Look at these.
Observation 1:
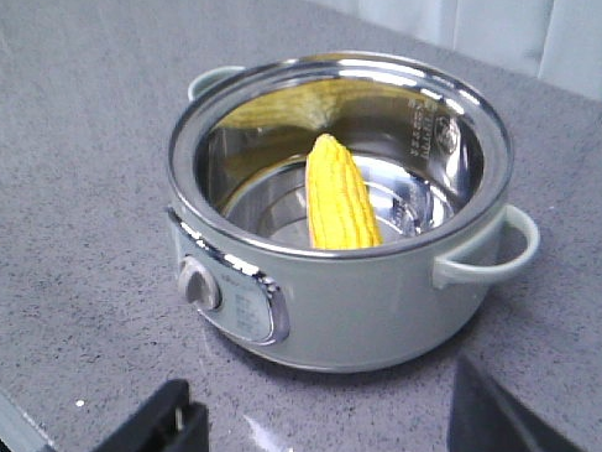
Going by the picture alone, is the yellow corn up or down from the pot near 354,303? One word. up
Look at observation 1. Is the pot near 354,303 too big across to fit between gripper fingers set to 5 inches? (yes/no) yes
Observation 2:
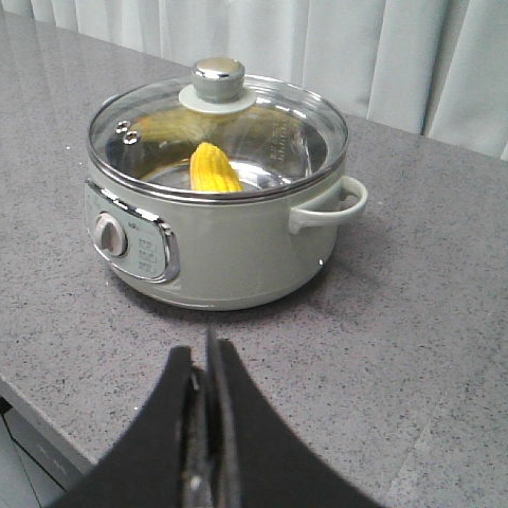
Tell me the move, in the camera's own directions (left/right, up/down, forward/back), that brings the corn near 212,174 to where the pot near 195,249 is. left: 0.7 inches, down: 2.8 inches and back: 3.6 inches
